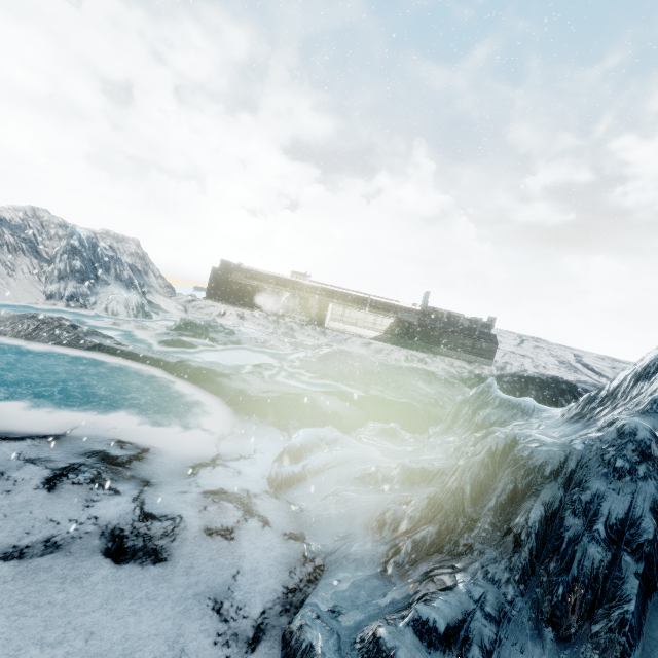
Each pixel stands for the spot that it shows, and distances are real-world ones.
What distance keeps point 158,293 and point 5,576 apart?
3002cm

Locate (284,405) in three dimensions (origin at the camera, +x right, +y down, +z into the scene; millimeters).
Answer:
(-1589, 2721, 11688)

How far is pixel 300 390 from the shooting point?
14.8 meters

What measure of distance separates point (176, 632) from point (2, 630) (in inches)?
73.8

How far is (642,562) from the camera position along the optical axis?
10.9 ft

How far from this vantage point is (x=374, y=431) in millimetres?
10633

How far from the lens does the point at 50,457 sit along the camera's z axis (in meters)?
6.59

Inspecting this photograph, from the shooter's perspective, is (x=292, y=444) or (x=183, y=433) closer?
(x=292, y=444)

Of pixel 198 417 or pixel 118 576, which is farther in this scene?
pixel 198 417

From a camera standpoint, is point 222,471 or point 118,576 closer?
point 118,576

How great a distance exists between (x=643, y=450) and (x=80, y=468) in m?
8.98

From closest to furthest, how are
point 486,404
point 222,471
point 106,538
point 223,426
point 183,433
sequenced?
1. point 106,538
2. point 222,471
3. point 486,404
4. point 183,433
5. point 223,426

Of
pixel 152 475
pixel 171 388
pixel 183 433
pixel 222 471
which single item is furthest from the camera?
pixel 171 388

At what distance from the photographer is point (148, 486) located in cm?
637

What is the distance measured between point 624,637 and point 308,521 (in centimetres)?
464

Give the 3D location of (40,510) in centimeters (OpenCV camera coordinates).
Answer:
(-457, 288, 521)

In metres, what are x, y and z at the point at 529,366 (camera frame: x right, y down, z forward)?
(25.18, 4.70, 41.22)

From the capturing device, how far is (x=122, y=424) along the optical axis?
30.0 ft

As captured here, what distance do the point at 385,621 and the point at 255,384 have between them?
36.0 ft

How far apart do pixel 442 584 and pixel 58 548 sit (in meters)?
5.33

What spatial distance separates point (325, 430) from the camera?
967cm

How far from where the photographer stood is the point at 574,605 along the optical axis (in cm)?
332

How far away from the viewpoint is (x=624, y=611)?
3.08 meters
